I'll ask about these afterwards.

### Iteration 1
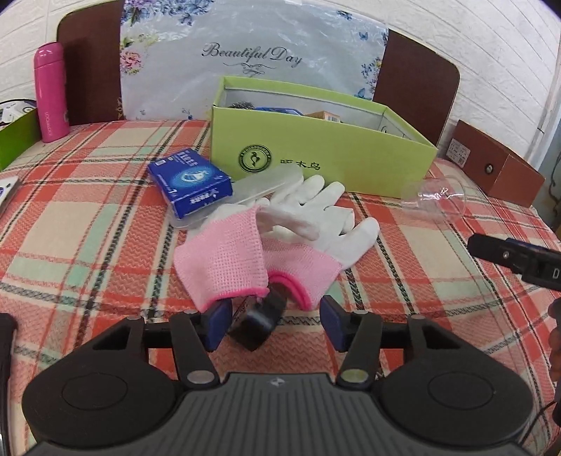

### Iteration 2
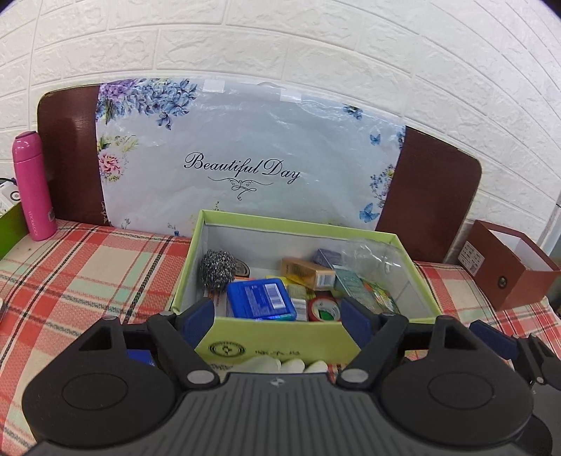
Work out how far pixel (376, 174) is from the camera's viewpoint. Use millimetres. Roughly 383mm.
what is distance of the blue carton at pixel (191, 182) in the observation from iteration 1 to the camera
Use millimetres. Roughly 216mm.
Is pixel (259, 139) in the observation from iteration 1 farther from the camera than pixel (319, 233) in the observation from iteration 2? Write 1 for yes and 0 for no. 0
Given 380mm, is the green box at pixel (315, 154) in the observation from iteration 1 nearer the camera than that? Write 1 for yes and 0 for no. 1
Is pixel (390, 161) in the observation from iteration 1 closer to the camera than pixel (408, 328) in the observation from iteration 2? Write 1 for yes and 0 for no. 0
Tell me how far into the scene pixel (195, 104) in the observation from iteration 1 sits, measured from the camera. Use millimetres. Roughly 414mm.
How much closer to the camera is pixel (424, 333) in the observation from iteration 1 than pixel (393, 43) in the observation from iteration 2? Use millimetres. 205mm.
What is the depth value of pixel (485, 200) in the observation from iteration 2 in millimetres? Roughly 441mm.
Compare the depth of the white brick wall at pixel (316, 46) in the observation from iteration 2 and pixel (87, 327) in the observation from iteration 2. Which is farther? The white brick wall at pixel (316, 46) in the observation from iteration 2.
